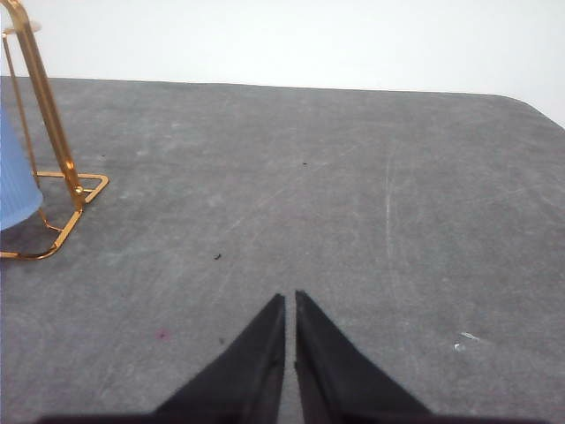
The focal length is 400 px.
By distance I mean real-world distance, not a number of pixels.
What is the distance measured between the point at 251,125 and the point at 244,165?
115mm

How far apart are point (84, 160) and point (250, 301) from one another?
0.913ft

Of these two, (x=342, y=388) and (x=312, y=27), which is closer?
(x=342, y=388)

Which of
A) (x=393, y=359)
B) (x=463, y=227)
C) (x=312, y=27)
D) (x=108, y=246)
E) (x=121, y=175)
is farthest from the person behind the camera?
(x=312, y=27)

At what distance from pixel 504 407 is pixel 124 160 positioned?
40.3 cm

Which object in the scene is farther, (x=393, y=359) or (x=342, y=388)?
(x=393, y=359)

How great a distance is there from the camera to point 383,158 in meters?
0.465

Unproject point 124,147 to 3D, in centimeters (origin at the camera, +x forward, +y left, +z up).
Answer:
(46.4, 19.1, 7.4)

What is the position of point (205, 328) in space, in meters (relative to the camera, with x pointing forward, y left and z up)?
(0.253, 0.054, -0.074)

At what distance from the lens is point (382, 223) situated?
0.357m

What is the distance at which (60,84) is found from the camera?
648mm

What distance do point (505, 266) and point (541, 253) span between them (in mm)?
41

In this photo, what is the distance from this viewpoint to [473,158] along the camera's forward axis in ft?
1.555

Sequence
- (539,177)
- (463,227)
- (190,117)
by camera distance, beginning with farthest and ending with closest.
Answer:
1. (190,117)
2. (539,177)
3. (463,227)

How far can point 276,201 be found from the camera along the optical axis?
14.92 inches

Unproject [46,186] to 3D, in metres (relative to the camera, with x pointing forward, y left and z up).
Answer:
(0.387, 0.235, 0.023)

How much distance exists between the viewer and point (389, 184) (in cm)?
41.5

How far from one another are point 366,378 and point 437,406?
0.169 meters

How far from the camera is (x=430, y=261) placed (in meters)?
0.315

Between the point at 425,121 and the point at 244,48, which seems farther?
the point at 244,48

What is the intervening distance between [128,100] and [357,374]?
609 mm

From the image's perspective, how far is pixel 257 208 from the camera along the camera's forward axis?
1.210 feet

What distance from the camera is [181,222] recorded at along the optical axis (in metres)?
0.347
